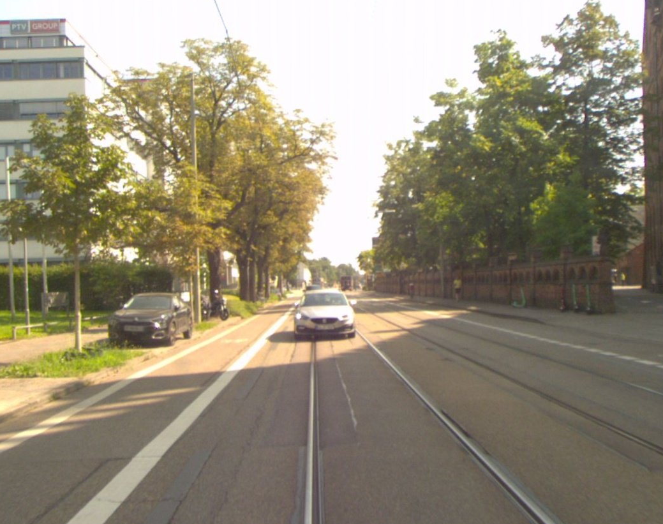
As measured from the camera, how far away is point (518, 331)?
60.3 ft

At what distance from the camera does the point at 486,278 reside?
1479 inches

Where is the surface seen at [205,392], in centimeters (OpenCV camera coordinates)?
(-208, 215, 930)

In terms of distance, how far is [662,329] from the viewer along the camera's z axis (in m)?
17.8

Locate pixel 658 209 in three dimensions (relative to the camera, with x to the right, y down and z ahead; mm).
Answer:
(30100, -4759, 54928)

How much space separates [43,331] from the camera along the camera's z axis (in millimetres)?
20424

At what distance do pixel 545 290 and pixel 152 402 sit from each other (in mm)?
23270

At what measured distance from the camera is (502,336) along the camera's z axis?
1718 cm

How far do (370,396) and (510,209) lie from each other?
1139 inches

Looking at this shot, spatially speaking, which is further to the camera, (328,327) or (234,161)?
(234,161)

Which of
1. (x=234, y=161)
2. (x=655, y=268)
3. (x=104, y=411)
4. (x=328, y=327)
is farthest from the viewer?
(x=655, y=268)

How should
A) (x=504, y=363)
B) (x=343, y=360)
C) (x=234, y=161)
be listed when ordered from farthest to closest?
(x=234, y=161), (x=343, y=360), (x=504, y=363)

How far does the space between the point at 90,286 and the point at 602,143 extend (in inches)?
1499

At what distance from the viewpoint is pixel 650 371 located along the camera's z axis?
10.2 meters

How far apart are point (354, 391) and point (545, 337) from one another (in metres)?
9.49

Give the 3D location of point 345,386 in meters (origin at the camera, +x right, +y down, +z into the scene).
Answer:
(0.20, 2.04, 9.38)

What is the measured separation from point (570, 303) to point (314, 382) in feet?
60.5

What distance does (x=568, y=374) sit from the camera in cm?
992

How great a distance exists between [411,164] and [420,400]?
7100cm

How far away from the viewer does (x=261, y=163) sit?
28.5 meters

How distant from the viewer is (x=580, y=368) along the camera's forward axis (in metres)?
10.7

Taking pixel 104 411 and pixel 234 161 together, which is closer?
pixel 104 411
